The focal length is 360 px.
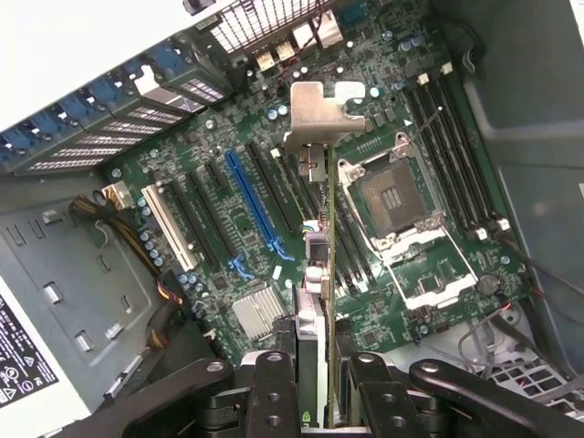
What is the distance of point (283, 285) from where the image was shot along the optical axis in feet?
1.145

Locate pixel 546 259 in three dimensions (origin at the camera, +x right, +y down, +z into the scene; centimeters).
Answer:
(21.5, 3.0, 30.0)

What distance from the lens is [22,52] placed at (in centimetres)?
17.1

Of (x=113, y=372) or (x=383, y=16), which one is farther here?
(x=383, y=16)

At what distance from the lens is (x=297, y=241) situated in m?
0.338

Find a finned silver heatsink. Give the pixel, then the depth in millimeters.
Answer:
(258,310), 347 millimeters

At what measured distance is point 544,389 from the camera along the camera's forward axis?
316 millimetres

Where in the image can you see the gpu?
(315, 274)

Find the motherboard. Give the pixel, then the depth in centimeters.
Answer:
(437, 301), 29.2 centimeters

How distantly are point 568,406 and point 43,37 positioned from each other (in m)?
0.445

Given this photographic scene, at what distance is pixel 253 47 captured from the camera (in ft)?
0.932

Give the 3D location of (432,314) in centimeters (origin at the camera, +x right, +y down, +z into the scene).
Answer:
(13.8, 8.9, 34.9)

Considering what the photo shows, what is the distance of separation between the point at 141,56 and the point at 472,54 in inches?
9.48

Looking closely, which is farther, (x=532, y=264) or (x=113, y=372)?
(x=532, y=264)

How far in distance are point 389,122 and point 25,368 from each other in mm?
320

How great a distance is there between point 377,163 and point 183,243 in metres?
0.192

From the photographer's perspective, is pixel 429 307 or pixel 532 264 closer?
pixel 532 264

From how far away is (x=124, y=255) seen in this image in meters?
0.323

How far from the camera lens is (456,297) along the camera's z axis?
0.953 ft

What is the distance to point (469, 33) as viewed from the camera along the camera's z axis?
0.866 feet
